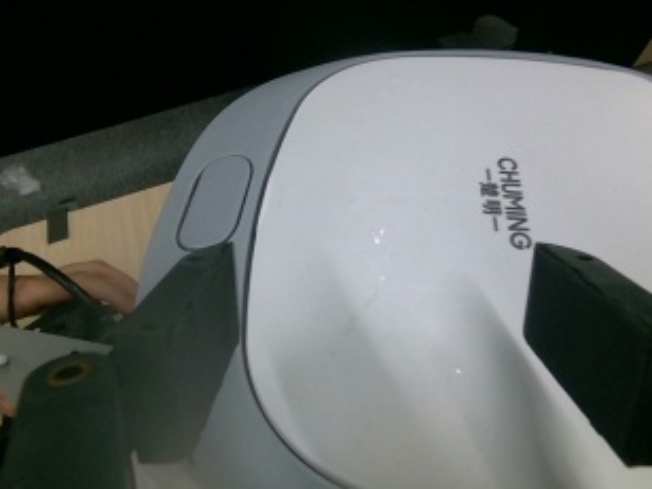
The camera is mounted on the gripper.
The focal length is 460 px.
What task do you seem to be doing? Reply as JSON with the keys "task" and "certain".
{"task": "reaching toward or handling a white and grey appliance-like object", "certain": false}
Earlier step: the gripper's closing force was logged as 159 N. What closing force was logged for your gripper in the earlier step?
159 N
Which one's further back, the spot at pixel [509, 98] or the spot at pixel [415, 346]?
spot at pixel [509, 98]
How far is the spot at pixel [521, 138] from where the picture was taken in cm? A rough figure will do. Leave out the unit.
16
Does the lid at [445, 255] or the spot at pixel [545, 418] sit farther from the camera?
lid at [445, 255]
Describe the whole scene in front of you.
My two dark gripper fingers are positioned over a rounded white and grey appliance-like object with printed lettering on its top. Behind it are a light wood-toned surface and a grey strip, with a very dark area beyond. At the left edge, part of a person's hand or arm and a black cable are visible.
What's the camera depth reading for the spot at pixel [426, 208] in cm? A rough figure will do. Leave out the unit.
14
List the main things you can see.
White and grey rounded appliance, dark gripper fingers, black cable, part of a person's arm or hand, wood-toned surface
